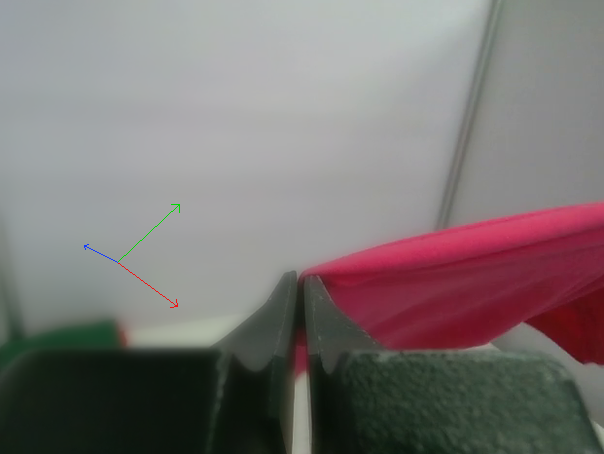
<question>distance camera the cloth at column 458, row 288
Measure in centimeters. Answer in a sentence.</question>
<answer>In camera coordinates, the cloth at column 458, row 288 has a depth of 16 centimeters.</answer>
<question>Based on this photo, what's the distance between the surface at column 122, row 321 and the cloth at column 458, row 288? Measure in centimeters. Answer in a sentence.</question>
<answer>Measured in 3D, the distance from the surface at column 122, row 321 to the cloth at column 458, row 288 is 97 centimeters.</answer>
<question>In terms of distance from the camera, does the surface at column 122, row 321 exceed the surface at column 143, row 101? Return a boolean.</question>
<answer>True</answer>
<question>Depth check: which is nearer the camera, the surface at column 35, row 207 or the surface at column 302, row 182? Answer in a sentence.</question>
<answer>Measured from the camera, the closer of the surface at column 35, row 207 and the surface at column 302, row 182 is the surface at column 35, row 207.</answer>
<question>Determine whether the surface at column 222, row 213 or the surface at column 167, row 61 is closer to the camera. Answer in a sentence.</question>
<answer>In the comparison between the surface at column 222, row 213 and the surface at column 167, row 61, the closer to the camera is the surface at column 167, row 61.</answer>
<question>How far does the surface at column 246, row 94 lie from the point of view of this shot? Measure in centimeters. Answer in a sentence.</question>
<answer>From where the picture was taken, the surface at column 246, row 94 is about 87 centimeters away.</answer>
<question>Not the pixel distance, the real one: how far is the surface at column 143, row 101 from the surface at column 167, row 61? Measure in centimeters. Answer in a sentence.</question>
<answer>Taking depth into account, the surface at column 143, row 101 and the surface at column 167, row 61 are 9 centimeters apart.</answer>
